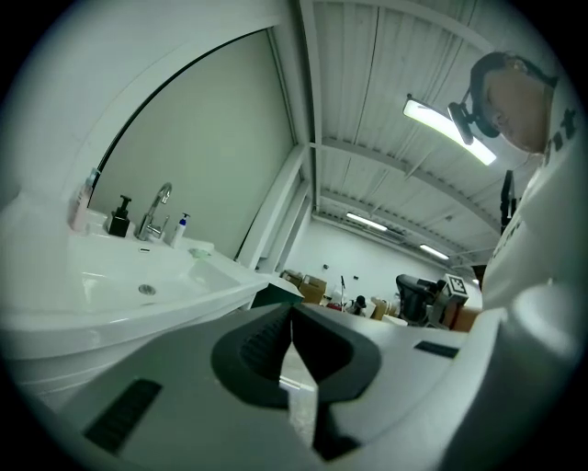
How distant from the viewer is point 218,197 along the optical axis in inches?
40.51

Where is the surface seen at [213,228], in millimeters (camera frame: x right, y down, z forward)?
(-700, -68, 1114)

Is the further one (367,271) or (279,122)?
(367,271)

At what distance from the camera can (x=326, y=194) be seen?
11.017 ft

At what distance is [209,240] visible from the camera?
1.121 meters

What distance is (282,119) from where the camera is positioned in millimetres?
1312

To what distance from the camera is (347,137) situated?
5.607 feet

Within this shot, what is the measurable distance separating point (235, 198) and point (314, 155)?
179.4 cm

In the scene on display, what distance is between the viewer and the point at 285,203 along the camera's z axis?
8.215 ft

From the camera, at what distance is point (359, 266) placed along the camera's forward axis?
3.960 meters

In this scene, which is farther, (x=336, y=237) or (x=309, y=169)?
(x=336, y=237)

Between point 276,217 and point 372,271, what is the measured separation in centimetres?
364.0

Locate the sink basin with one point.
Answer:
[138, 285]

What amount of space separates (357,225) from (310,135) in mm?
3033

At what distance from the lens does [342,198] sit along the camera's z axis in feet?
10.806

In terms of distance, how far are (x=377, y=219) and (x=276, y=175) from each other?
3014 millimetres

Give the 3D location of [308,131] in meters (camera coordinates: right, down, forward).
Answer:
(0.199, -1.449, 1.636)

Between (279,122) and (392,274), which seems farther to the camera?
(392,274)
